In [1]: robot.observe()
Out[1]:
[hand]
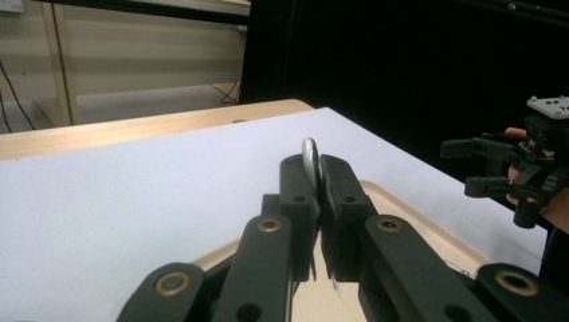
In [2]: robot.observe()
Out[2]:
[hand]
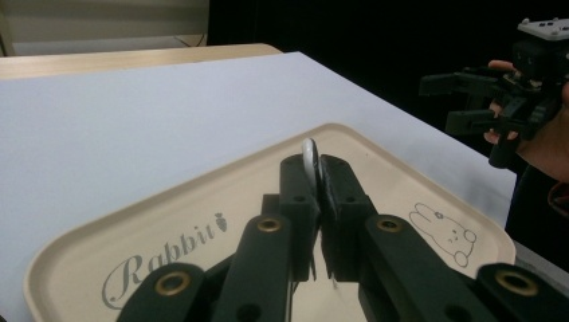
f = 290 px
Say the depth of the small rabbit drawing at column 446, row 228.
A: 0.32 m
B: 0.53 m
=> A
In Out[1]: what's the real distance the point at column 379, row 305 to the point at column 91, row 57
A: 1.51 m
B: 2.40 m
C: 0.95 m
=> A
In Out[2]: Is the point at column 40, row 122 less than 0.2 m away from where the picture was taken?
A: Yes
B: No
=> B
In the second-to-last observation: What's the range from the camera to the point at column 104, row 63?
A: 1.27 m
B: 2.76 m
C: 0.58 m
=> A
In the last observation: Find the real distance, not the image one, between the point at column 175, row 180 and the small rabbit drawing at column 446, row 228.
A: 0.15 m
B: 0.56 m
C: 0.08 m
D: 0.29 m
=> D
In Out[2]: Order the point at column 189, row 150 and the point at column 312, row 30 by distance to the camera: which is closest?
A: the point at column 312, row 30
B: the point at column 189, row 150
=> B
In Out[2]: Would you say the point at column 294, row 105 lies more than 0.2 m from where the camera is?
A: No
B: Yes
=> B
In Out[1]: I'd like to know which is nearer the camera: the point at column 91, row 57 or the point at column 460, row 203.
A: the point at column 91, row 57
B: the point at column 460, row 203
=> B
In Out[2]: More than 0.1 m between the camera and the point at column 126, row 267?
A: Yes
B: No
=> A
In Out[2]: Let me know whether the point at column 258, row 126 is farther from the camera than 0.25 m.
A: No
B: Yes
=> B
